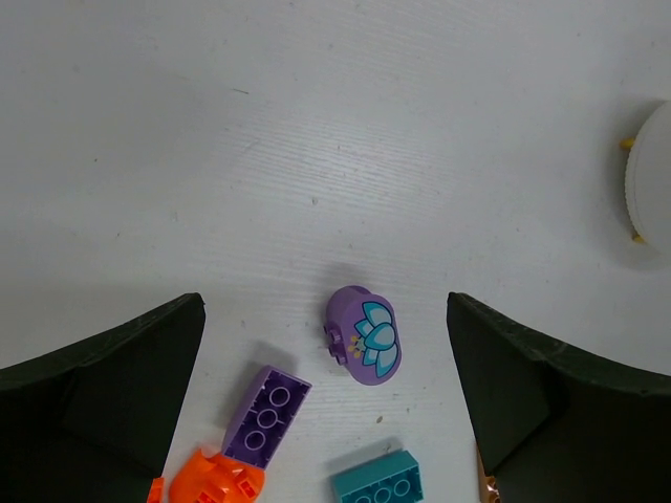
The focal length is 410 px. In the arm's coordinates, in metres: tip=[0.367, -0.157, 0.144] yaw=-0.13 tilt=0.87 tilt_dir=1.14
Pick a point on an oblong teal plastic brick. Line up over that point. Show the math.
Oblong teal plastic brick: at (388, 479)
Spot straight below the gripper: (266, 268)
Gap right in the picture ≈ 0.086 m
Gap up in the picture ≈ -0.161 m
Picture right, in the arm's axes = (cos(yaw), sin(yaw)) = (cos(-0.13), sin(-0.13)) = (0.992, -0.130)
Picture up, in the arm's axes = (-sin(yaw), cos(yaw)) = (0.130, 0.992)
Move = gap right × picture right + gap up × picture up = 0.086 × (0.992, -0.130) + (-0.161) × (0.130, 0.992) = (0.064, -0.171) m
Goal = tip + move = (0.367, -0.157) + (0.064, -0.171) = (0.431, -0.328) m
Distance to move = √(0.064² + (-0.171)²) = 0.183 m
Already lined up (within 0.02 m)? 0.183 ≥ 0.02, so no
